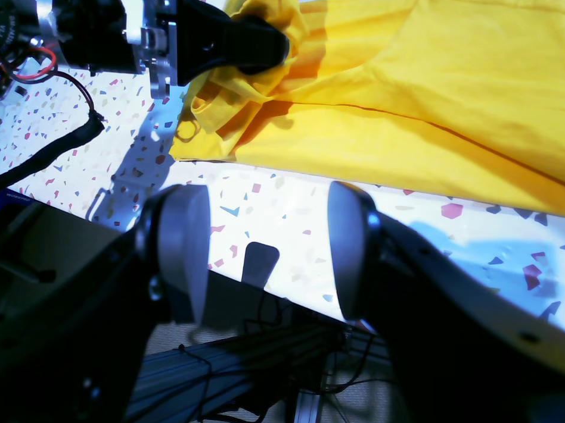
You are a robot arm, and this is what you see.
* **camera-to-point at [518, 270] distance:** 230 mm
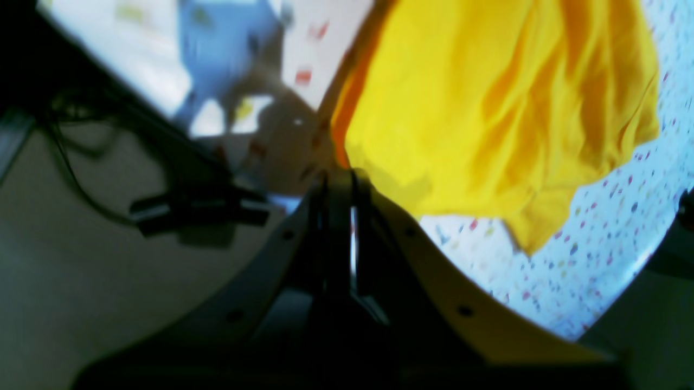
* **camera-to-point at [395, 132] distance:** 166 mm
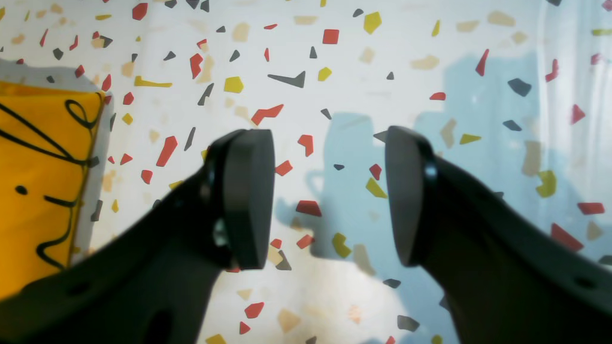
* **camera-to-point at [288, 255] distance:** 185 mm
